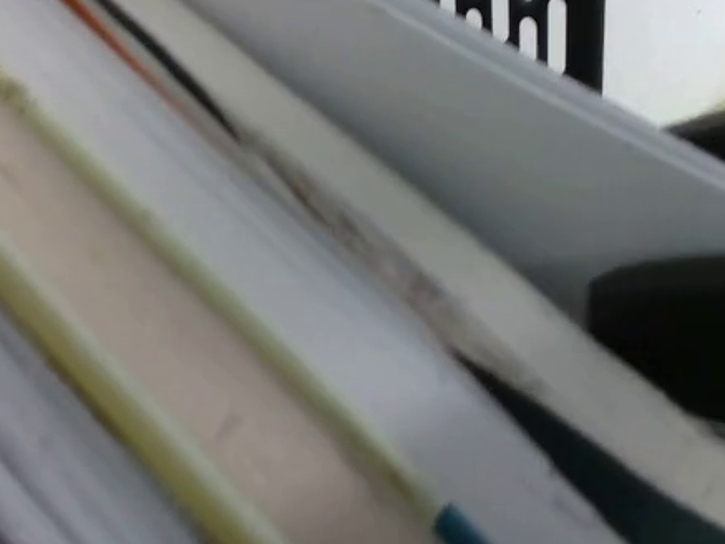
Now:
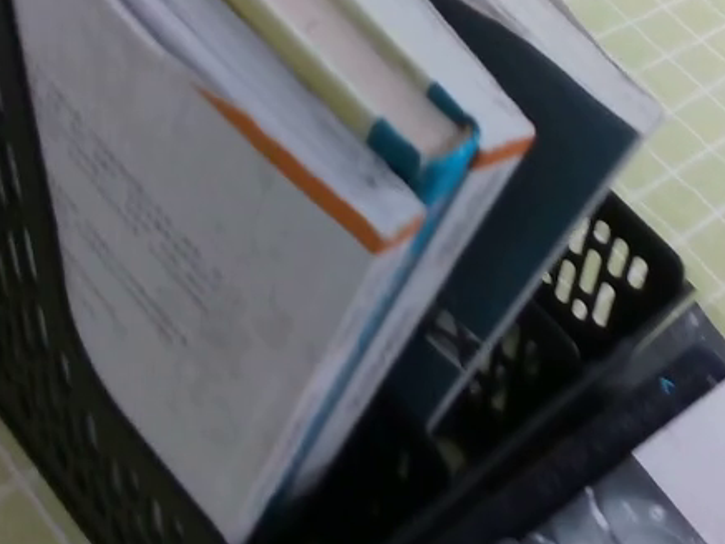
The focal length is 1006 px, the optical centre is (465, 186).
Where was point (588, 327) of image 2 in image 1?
out of view
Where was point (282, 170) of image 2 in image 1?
out of view
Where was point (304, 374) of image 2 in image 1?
out of view
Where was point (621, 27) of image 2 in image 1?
hidden
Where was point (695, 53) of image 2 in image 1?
out of view
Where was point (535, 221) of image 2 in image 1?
out of view
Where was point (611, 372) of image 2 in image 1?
out of view
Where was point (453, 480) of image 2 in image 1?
out of view
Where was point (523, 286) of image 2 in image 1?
out of view
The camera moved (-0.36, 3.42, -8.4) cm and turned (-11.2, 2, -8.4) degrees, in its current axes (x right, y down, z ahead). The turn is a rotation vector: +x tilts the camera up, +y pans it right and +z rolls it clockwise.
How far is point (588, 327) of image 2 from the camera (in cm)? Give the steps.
In image 1: out of view, so can't triangulate
Depth by eye ≈ 49.5 cm
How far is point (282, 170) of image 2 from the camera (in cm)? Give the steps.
In image 1: out of view, so can't triangulate
Depth by eye ≈ 19.6 cm
